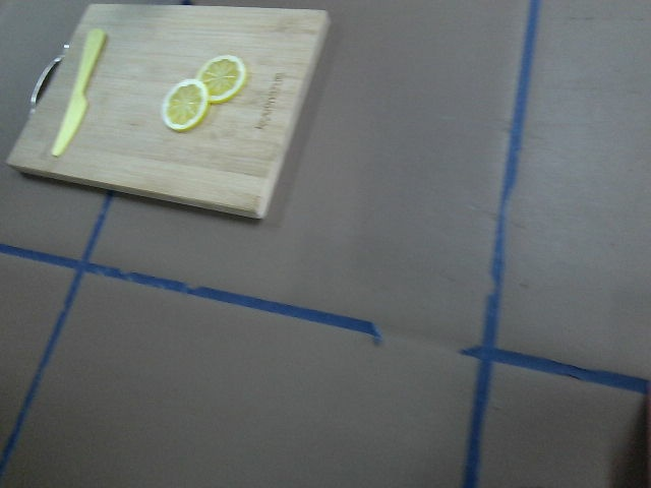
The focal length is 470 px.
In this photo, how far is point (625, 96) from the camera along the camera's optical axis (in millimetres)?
401

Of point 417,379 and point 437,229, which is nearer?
point 417,379

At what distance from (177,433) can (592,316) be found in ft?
1.124

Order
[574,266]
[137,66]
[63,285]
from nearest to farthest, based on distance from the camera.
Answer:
[574,266], [63,285], [137,66]

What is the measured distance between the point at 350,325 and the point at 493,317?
0.113m

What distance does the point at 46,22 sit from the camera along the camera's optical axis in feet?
2.103

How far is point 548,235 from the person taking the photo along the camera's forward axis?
37.7 cm

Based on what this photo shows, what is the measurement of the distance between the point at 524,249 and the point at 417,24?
25.9 cm

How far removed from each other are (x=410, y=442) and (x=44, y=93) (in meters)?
0.589

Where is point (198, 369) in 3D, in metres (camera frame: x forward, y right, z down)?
(0.410, -0.112, 0.111)

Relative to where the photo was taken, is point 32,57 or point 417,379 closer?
point 417,379

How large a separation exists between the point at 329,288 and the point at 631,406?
23.6 cm

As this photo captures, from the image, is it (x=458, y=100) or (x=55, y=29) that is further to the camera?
(x=55, y=29)

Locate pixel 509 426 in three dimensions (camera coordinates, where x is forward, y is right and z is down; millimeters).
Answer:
(336, 130, 132)

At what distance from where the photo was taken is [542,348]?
349mm

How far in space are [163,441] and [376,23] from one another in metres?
0.452

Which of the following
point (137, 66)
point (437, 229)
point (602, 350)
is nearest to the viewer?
point (602, 350)

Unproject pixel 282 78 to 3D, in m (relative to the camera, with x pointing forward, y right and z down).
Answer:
(0.482, -0.046, -0.168)

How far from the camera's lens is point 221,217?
0.459m

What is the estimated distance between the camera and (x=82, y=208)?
1.663ft

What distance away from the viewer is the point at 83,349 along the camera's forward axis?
17.56 inches

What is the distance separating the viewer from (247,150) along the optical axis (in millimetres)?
460

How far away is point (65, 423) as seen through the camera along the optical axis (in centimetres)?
42.4
